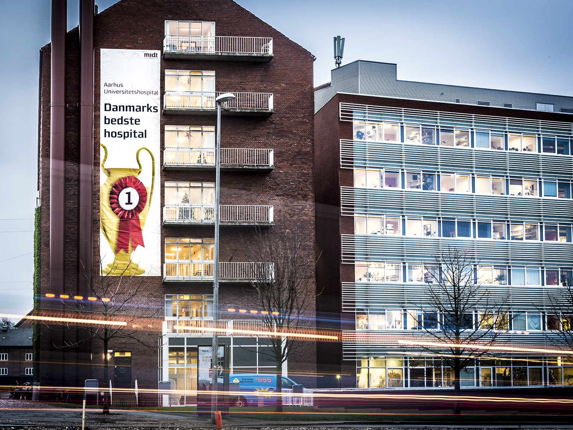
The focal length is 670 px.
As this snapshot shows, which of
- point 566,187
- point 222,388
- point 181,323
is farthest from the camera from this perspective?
point 566,187

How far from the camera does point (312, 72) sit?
4390 cm

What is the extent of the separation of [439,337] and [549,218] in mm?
13757

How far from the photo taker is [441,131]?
45.2 metres

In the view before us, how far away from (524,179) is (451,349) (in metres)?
14.7

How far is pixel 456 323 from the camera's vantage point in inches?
1407

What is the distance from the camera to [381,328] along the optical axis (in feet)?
138

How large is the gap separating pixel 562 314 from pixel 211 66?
1124 inches

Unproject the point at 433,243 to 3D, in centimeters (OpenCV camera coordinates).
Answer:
(961, 188, 4389)

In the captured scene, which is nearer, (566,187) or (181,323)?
(181,323)

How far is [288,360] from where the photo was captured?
40.9 metres

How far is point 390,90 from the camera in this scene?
168 ft

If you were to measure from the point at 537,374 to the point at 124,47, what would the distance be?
34309 mm

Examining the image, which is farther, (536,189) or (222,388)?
(536,189)

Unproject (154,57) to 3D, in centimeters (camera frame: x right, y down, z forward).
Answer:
(-835, -991, 4213)

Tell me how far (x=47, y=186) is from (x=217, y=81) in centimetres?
1247

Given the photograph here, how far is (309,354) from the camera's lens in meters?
41.4

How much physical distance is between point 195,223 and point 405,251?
1352cm

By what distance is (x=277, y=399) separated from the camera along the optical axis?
31263 millimetres

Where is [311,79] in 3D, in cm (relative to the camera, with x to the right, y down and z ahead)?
(165, -884, 4381)

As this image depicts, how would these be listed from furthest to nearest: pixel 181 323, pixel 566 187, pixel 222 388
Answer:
pixel 566 187
pixel 181 323
pixel 222 388

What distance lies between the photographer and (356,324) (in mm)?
41661

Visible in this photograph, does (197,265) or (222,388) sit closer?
(222,388)
